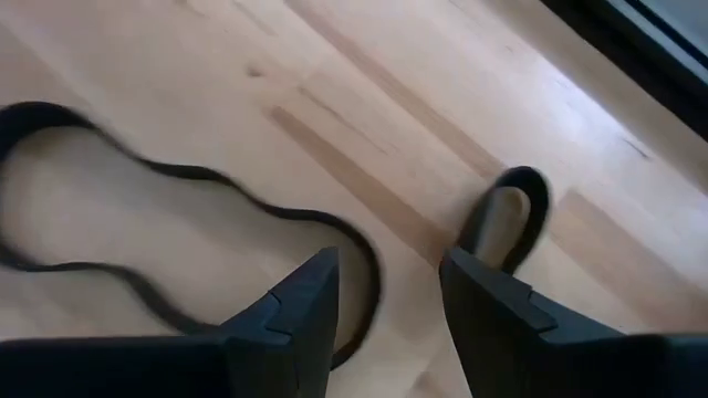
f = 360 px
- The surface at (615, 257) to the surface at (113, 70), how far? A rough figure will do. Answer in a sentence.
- The straight-line distance between the surface at (615, 257) and the surface at (113, 70) is 9 inches.
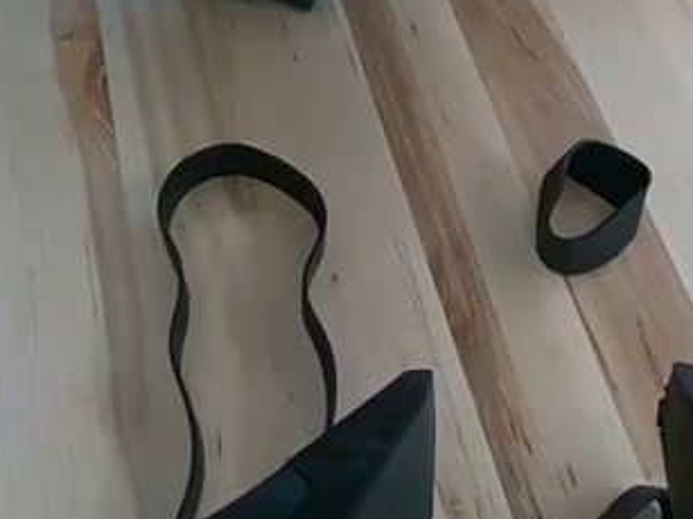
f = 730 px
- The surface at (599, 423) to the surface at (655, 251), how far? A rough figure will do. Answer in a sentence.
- The straight-line distance between the surface at (599, 423) and the surface at (655, 251) is 3 inches.
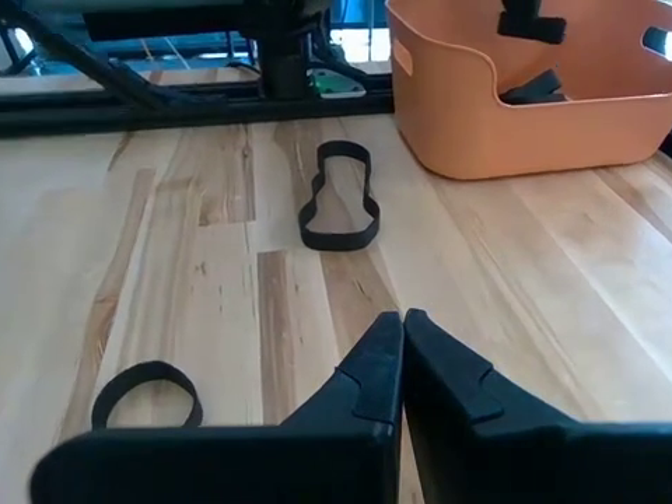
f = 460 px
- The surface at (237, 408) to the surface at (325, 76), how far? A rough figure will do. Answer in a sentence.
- The straight-line distance between the surface at (237, 408) and the surface at (325, 76) is 16 inches.
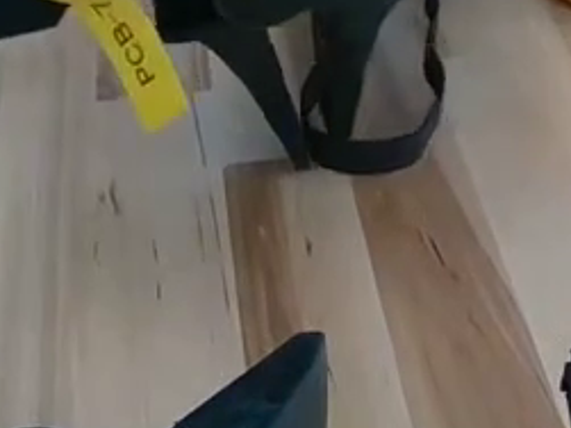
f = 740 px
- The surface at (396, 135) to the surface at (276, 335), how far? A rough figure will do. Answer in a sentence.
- The straight-line distance between the surface at (396, 135) and the surface at (276, 335) is 4 inches.
